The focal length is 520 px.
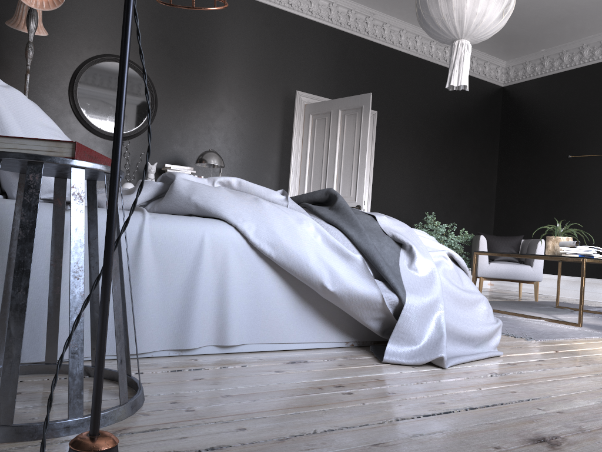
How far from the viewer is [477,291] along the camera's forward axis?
9.24ft

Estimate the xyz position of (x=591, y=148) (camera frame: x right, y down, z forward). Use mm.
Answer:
(4318, -1312, 7742)

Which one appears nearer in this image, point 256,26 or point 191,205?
point 191,205

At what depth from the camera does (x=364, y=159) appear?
246 inches

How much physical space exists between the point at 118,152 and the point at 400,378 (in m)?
1.61

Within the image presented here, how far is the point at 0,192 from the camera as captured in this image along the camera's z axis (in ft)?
6.88

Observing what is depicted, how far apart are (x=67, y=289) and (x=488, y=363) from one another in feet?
6.16

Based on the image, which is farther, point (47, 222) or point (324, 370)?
point (324, 370)

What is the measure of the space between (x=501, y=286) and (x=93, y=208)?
8.28 metres

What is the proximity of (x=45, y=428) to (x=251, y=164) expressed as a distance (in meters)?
5.99

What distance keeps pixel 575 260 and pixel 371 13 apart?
4.80 m

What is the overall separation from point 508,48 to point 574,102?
1.35 m

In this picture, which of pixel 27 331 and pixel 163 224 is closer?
pixel 27 331

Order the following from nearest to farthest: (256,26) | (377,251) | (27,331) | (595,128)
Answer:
(27,331)
(377,251)
(256,26)
(595,128)

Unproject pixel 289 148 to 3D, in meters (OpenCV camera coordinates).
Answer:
(-0.15, -1.16, 6.87)

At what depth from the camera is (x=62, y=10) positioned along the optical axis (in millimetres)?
5380

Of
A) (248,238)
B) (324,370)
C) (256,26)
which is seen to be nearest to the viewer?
(324,370)

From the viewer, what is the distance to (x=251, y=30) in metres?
6.53

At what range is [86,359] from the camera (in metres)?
1.96

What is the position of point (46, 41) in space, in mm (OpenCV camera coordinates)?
(-2596, -1984, 5309)

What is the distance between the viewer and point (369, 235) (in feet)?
8.43

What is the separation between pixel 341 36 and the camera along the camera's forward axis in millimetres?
7268

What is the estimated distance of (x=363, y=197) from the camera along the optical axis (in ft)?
20.4
